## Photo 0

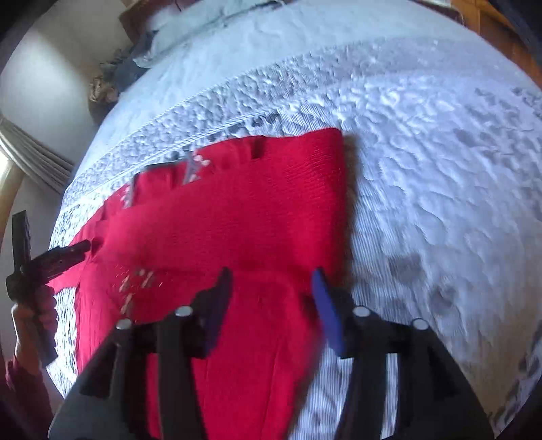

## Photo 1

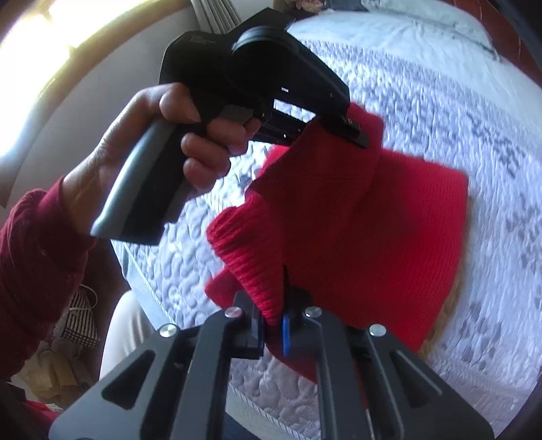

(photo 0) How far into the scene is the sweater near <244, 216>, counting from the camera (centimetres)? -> 18.8 cm
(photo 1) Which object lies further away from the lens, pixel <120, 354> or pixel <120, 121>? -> pixel <120, 354>
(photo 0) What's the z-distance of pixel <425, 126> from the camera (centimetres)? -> 14.5 cm
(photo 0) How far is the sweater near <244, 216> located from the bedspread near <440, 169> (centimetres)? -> 18.1 cm
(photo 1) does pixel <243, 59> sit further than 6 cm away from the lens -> yes
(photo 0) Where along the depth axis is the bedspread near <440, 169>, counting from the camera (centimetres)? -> 12.7 cm
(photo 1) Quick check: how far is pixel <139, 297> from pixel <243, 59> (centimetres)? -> 34.2 cm
